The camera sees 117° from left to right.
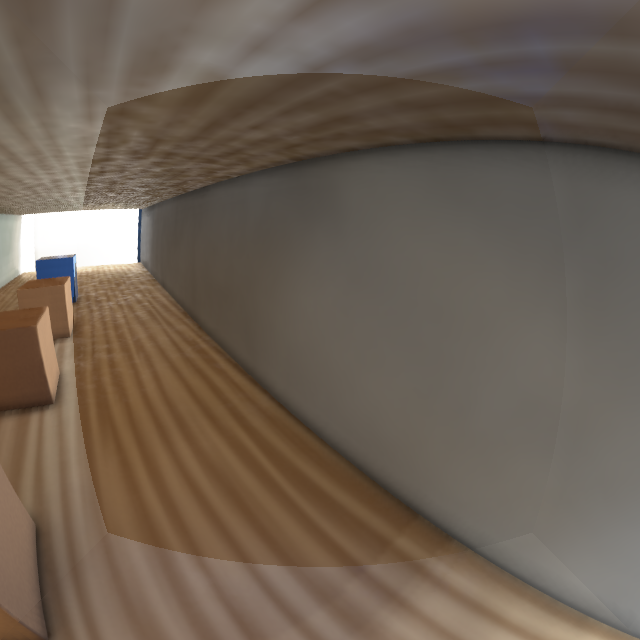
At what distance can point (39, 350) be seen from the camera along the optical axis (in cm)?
45.1

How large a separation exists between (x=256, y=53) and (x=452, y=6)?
0.133m

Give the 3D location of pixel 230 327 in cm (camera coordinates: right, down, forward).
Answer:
(-24.5, 2.1, 83.7)

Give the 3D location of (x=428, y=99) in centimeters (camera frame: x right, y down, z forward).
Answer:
(9.0, -18.4, 20.6)

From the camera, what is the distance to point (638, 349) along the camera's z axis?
172 mm

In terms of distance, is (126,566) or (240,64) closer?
(240,64)

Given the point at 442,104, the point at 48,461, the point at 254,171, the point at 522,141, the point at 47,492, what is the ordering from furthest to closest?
the point at 254,171 > the point at 48,461 > the point at 47,492 > the point at 522,141 > the point at 442,104

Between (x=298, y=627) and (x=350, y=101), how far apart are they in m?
0.520

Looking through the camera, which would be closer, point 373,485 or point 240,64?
point 240,64

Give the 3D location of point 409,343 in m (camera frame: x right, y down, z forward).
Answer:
(0.112, 0.030, 0.383)

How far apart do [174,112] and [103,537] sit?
20.35 inches

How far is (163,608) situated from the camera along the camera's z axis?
0.203m

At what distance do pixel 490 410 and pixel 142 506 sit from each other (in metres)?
0.464

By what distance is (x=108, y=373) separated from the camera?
66.2cm

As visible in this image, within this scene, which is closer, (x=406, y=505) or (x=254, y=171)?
(x=406, y=505)

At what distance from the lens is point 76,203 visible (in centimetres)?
130.9

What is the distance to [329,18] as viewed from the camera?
0.381 ft

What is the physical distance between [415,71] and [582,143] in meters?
0.175

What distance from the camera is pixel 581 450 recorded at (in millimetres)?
215

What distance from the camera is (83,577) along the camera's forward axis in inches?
7.84

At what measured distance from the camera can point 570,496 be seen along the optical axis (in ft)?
0.715

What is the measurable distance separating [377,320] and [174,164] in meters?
0.520

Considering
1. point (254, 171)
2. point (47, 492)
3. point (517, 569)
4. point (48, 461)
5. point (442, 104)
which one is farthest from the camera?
point (254, 171)
